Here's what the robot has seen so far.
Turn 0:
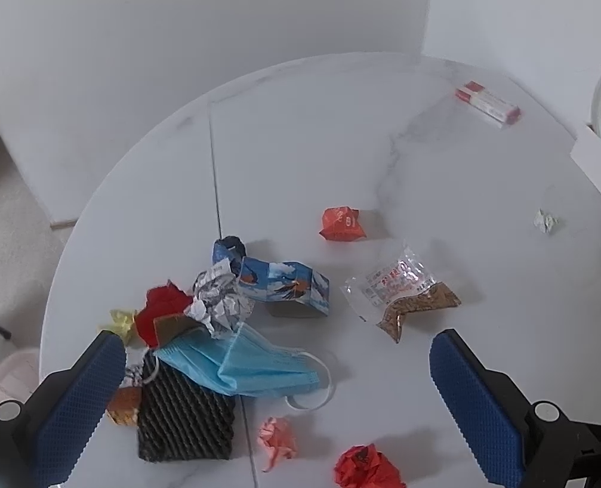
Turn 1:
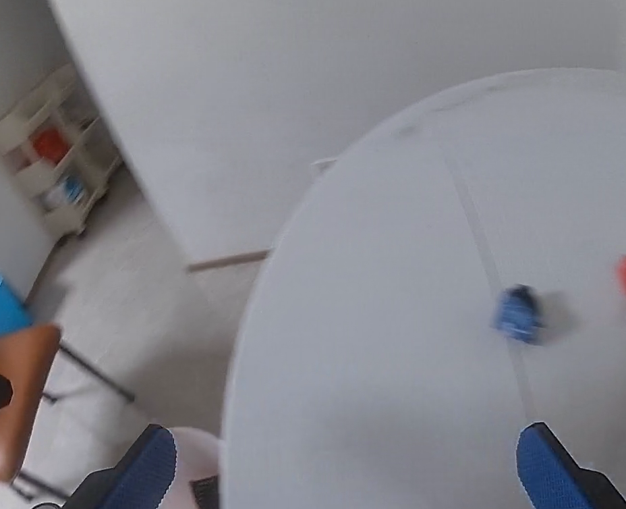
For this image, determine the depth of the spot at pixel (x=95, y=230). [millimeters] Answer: 2108
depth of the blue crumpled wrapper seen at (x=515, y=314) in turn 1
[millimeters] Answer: 301
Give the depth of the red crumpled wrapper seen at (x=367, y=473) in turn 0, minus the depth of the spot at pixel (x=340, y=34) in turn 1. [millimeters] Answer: -723
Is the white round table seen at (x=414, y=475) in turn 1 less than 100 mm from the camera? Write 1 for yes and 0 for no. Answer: 0
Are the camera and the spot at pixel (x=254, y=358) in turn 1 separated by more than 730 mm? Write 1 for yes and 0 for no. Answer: 0
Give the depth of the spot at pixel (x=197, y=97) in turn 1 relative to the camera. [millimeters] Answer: 1120
